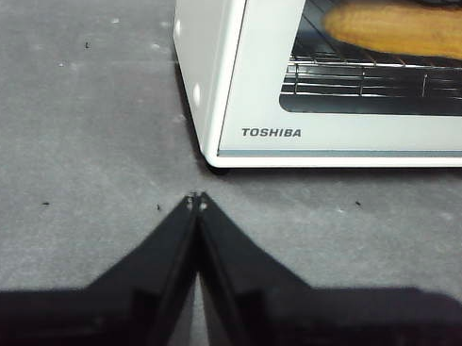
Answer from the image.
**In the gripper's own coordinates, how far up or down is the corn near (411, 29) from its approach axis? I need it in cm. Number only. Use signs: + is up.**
+3.2

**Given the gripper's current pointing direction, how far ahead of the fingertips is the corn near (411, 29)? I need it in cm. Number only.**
15.2

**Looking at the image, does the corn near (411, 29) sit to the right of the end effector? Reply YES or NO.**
YES

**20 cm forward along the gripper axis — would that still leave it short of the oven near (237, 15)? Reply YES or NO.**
NO

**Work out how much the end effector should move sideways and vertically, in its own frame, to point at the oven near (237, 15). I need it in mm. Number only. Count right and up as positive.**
[+21, +43]

